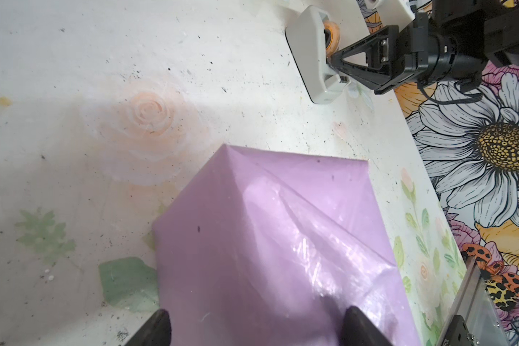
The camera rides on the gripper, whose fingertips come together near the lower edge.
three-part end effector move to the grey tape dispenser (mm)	78 right, 91 up, 320 forward
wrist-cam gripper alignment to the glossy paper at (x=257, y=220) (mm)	1 right, 40 up
